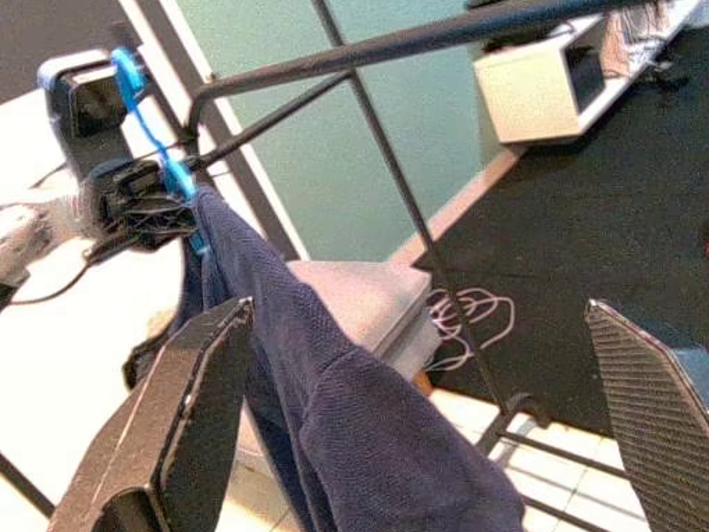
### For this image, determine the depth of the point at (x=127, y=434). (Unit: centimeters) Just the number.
7

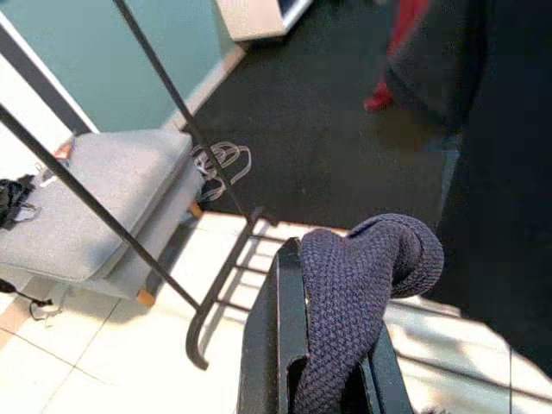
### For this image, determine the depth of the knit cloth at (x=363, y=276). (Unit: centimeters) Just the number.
8

